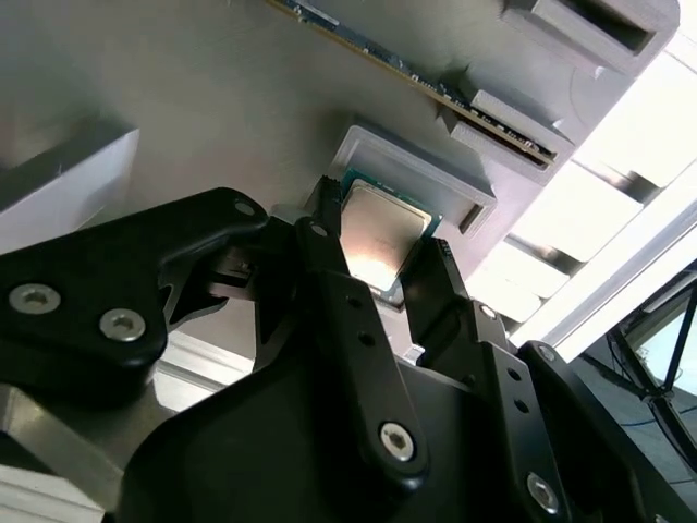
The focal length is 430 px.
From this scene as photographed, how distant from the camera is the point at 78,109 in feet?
0.500

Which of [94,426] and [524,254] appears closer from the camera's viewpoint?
[94,426]

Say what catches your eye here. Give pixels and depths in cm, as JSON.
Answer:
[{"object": "cpu", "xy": [378, 232], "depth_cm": 15.4}, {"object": "long dark memory stick", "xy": [413, 75], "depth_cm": 11.7}]

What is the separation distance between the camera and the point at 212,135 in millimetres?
155

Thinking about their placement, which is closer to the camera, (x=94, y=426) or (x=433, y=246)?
(x=94, y=426)

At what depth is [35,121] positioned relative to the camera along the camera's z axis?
156 mm

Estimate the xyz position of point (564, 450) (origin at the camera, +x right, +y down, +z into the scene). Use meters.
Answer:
(0.048, 0.042, 0.094)

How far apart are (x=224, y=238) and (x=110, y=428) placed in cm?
4.8

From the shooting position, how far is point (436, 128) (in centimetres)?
14.7

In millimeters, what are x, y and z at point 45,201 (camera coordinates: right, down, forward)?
(-85, -16, 120)

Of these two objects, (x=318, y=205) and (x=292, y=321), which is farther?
(x=318, y=205)

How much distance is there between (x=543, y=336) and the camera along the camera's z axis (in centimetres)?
20.4

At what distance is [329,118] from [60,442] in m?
0.121

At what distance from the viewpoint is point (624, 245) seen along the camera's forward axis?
0.573 ft

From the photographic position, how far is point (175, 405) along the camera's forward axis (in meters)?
0.253

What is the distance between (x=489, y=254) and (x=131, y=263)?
13.7 centimetres

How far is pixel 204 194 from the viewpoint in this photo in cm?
10.8

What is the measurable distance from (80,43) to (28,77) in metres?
0.025
